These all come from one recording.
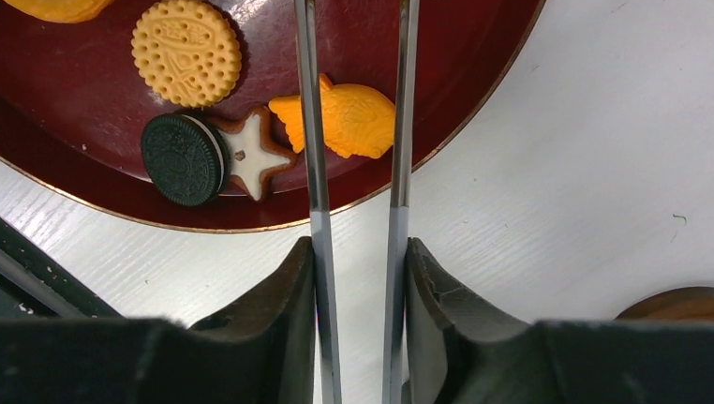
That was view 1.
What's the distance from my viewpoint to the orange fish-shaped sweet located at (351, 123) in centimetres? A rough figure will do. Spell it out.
nineteen centimetres
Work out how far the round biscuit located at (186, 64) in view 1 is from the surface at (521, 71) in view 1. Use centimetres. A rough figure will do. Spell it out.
sixteen centimetres
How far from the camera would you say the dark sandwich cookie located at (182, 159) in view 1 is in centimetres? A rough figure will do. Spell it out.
twenty centimetres
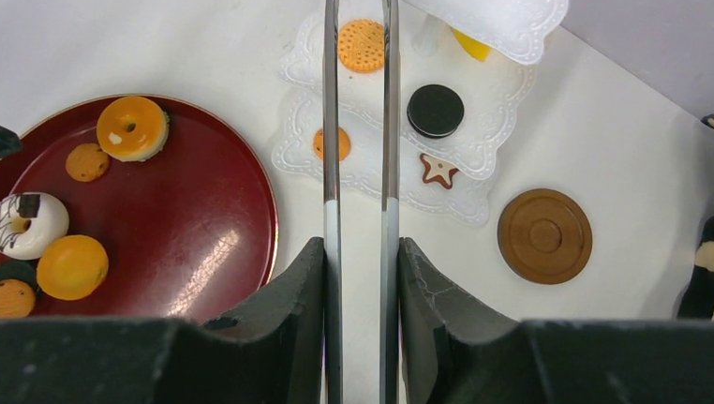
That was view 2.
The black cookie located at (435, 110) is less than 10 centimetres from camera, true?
no
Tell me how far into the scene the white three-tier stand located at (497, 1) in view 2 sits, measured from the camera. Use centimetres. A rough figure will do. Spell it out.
twenty-one centimetres
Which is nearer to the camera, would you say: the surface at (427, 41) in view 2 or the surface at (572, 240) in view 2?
the surface at (427, 41) in view 2
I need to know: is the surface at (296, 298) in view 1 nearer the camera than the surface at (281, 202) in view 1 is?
yes
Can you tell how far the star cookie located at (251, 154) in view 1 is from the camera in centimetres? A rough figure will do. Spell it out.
twenty centimetres
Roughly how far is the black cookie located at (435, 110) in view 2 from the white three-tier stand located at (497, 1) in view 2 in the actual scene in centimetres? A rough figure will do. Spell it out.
twelve centimetres
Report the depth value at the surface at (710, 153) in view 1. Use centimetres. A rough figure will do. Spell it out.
twenty-one centimetres
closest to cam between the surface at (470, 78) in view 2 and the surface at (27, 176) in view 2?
the surface at (470, 78) in view 2
